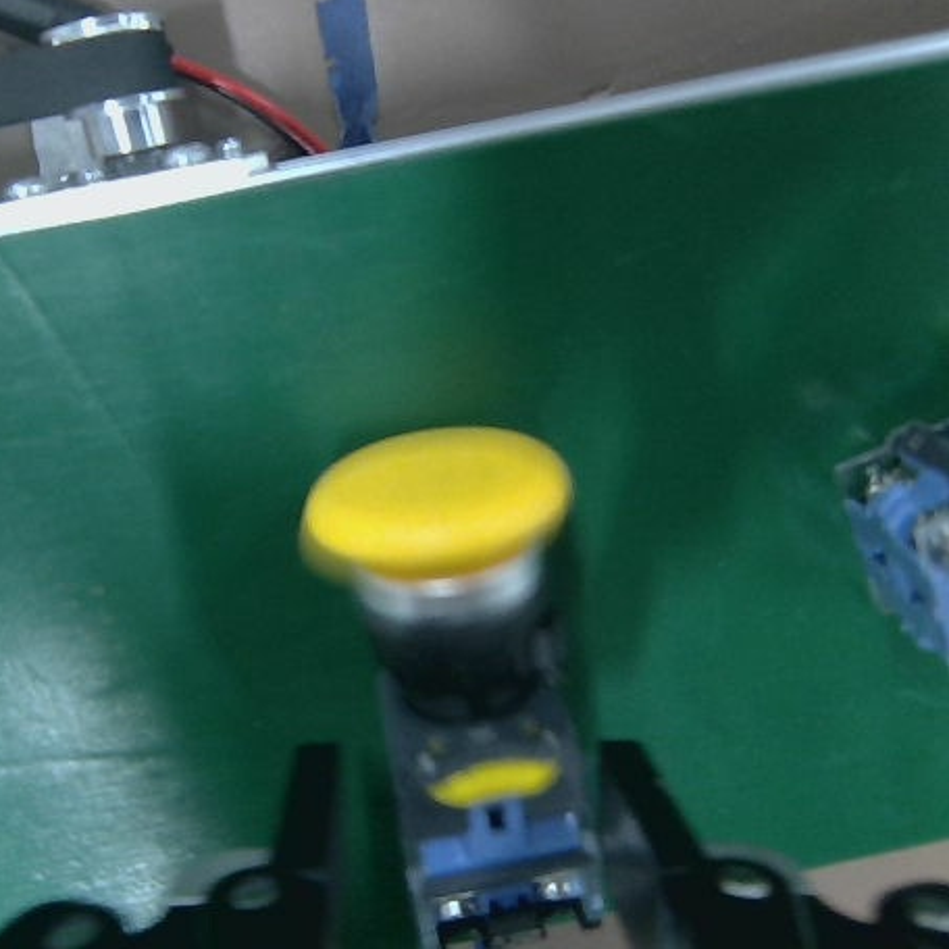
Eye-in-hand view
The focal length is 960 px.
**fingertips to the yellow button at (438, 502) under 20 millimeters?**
No

